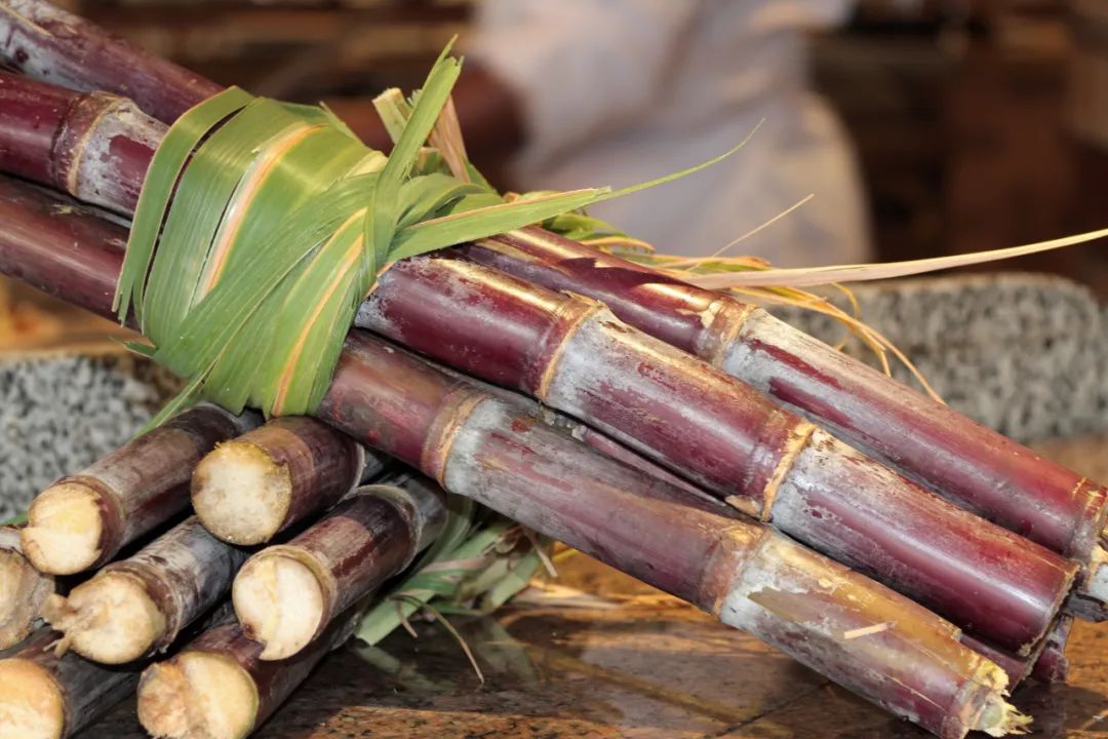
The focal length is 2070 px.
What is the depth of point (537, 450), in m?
0.725
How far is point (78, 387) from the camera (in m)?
0.971
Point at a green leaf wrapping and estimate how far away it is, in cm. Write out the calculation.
Location: (288, 238)
Endpoints: (122, 315), (604, 189)
Size in the image = sqrt((604 - 122)^2 + (315 - 189)^2) = 498 px
Physical size ≈ 18.1 cm
Depth = focal length * physical size / size in the image = 2070 * 18.1 / 498 = 75.2 cm
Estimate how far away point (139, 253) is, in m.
0.751
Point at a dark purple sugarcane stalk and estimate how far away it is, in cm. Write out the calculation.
Location: (122, 491)
Endpoints: (32, 560), (251, 418)
Size in the image = sqrt((251 - 32)^2 + (560 - 418)^2) = 261 px
Physical size ≈ 8.9 cm
Depth = focal length * physical size / size in the image = 2070 * 8.9 / 261 = 70.6 cm
